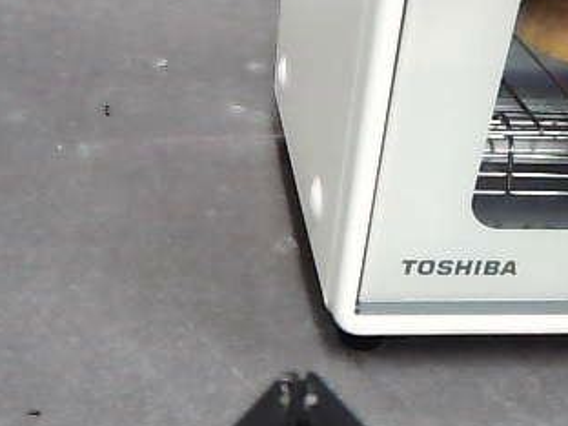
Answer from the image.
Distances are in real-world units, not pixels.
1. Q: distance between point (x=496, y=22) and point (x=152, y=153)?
It comes to 24.2 centimetres.
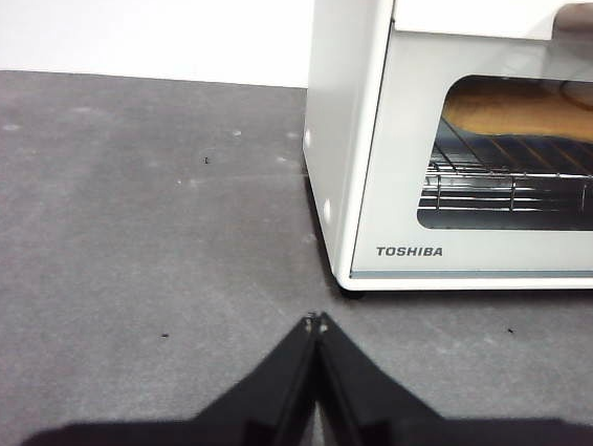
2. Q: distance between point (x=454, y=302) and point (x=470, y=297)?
It comes to 1.5 centimetres.
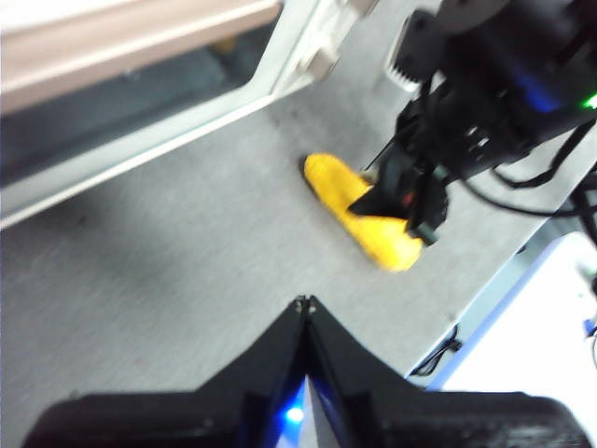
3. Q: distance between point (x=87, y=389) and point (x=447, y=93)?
It comes to 30.0 centimetres.
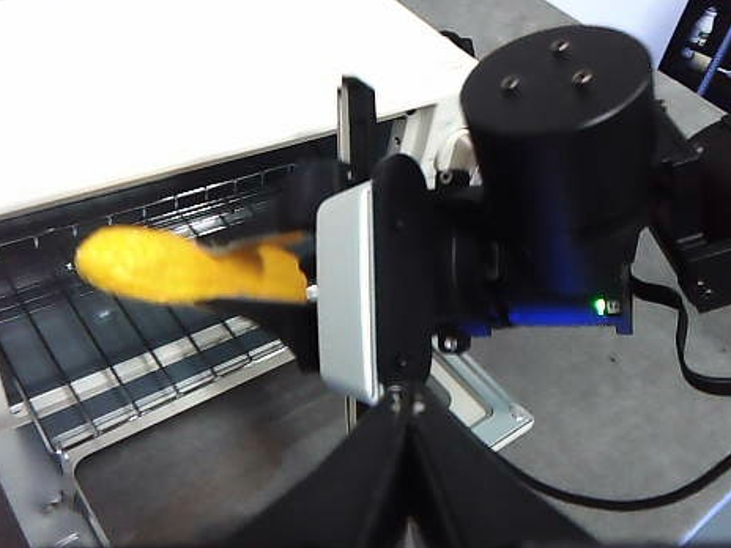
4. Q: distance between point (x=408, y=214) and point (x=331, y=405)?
It comes to 28.8 centimetres.
